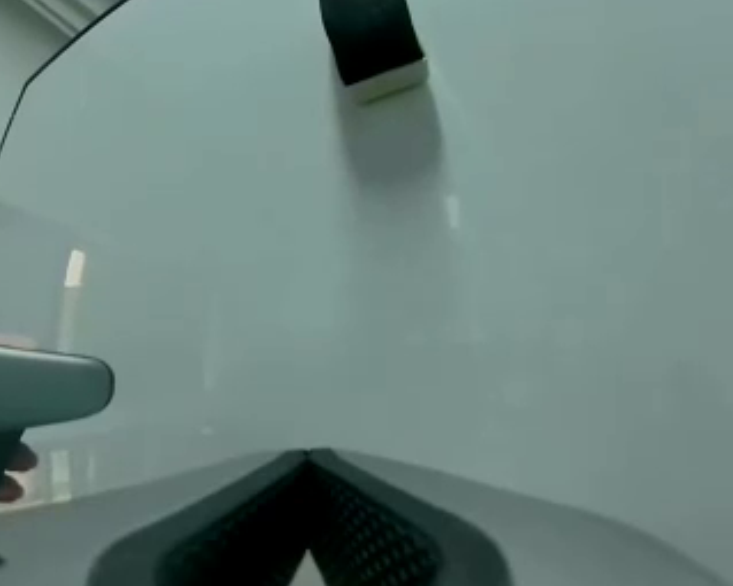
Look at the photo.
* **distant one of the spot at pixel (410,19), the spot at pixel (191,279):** the spot at pixel (191,279)
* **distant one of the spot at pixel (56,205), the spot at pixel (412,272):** the spot at pixel (56,205)
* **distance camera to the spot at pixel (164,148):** 261 mm
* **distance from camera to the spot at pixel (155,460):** 207 mm
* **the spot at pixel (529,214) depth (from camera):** 173 mm
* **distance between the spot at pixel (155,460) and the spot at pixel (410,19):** 338 mm
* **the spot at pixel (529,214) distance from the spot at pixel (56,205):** 480 mm
